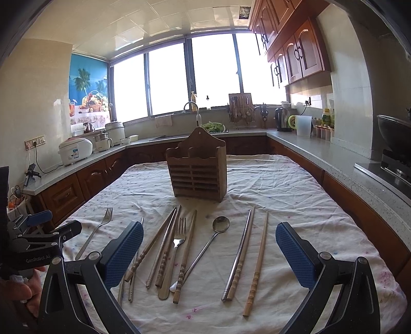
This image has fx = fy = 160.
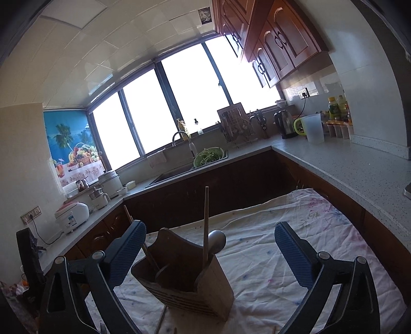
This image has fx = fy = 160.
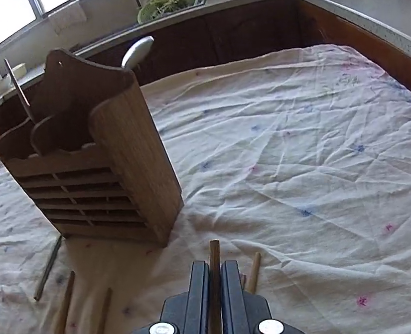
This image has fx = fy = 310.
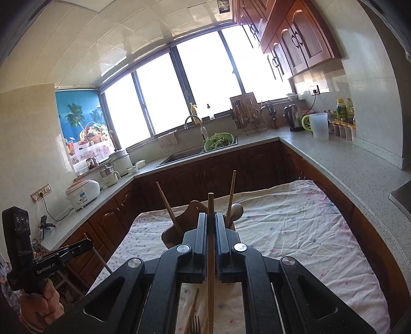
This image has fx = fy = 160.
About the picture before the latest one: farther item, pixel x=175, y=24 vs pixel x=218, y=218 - Pixel x=175, y=24
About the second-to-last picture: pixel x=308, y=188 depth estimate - 27.1 cm
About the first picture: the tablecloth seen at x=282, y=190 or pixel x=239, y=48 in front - The tablecloth seen at x=282, y=190
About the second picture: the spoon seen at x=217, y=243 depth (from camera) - 21.2 cm
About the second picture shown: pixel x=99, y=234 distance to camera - 98.3 cm
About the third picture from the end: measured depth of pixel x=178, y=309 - 23.6 cm
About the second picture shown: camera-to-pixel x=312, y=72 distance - 80.9 cm
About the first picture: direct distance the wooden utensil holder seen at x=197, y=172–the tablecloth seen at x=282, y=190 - 24.4 cm
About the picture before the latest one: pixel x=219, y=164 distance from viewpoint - 33.9 cm
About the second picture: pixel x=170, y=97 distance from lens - 178.3 cm
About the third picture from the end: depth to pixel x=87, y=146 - 179.5 cm
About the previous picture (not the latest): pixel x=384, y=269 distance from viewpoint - 18.3 cm
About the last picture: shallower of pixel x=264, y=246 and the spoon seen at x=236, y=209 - The spoon seen at x=236, y=209
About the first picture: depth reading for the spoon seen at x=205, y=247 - 25.9 cm
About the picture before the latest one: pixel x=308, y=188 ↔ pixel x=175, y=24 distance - 106.1 cm
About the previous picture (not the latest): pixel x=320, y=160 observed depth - 29.4 cm
